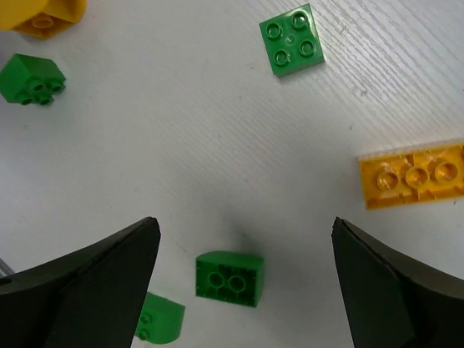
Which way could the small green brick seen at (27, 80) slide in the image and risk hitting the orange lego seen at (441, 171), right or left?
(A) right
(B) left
A
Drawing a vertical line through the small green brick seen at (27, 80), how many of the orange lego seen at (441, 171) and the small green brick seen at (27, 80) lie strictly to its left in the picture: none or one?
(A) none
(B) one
A
